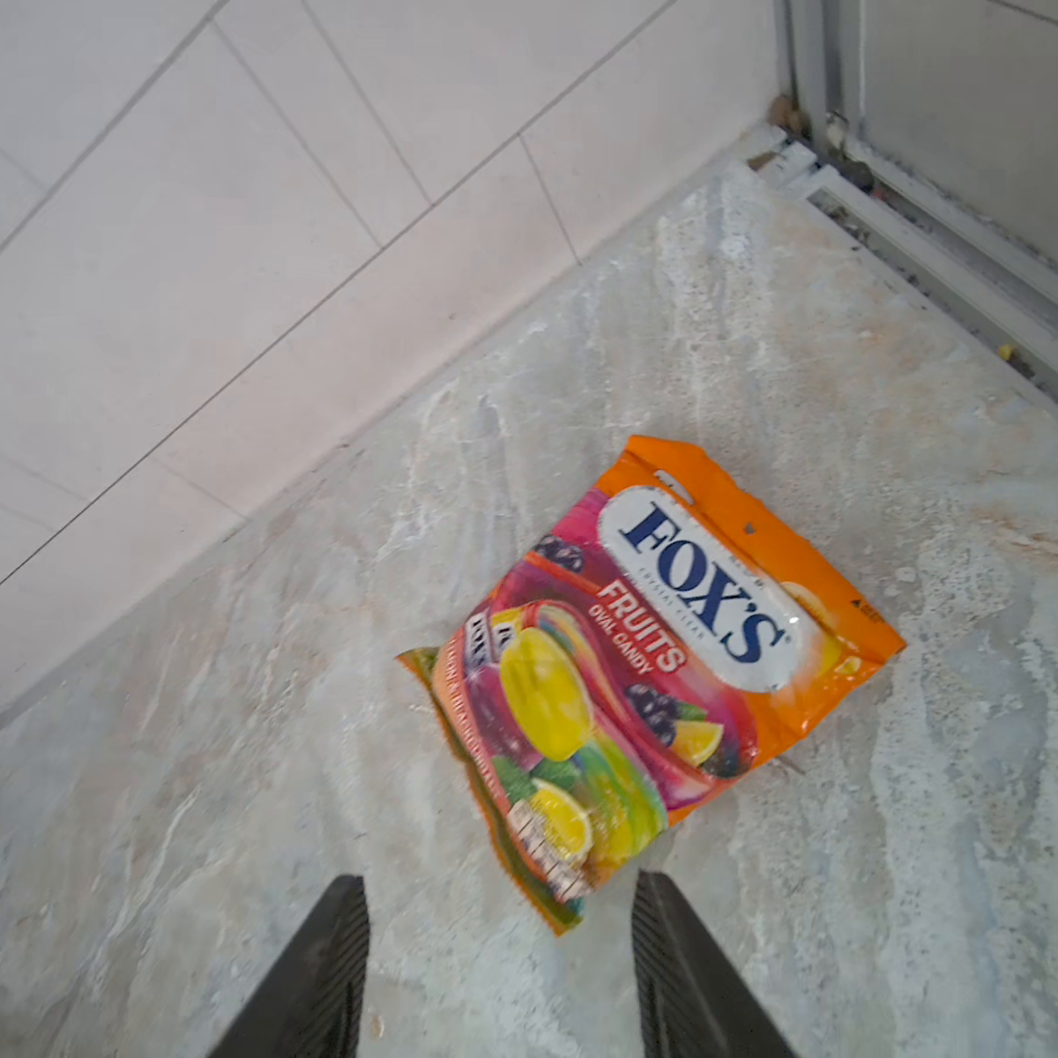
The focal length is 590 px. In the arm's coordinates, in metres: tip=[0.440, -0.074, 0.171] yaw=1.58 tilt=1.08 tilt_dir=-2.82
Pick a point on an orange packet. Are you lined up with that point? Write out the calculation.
Orange packet: at (651, 660)
Going straight down, the gripper lands at: (705, 921)
Error right in the image ≈ 0.000 m
Error up in the image ≈ 0.081 m
Image right, in the arm's axes = (cos(yaw), sin(yaw)) = (cos(1.58), sin(1.58)) = (-0.009, 1.000)
Image up, in the arm's axes = (-sin(yaw), cos(yaw)) = (-1.000, -0.009)
Move = error right × image right + error up × image up = 0.000 × (-0.009, 1.000) + 0.081 × (-1.000, -0.009) = (-0.081, -0.001) m
Target = tip + move = (0.440, -0.074) + (-0.081, -0.001) = (0.359, -0.075) m
Distance to move = √((-0.081)² + (-0.001)²) = 0.081 m
Lined up (within 0.02 m)? 0.081 ≥ 0.02, so no
